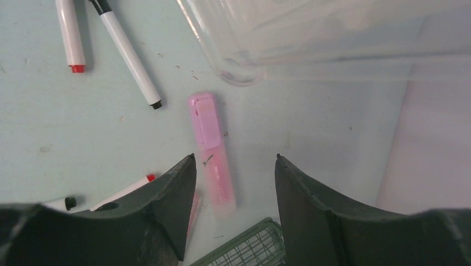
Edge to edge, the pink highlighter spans 0.022 m.
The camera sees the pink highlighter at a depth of 0.187 m.
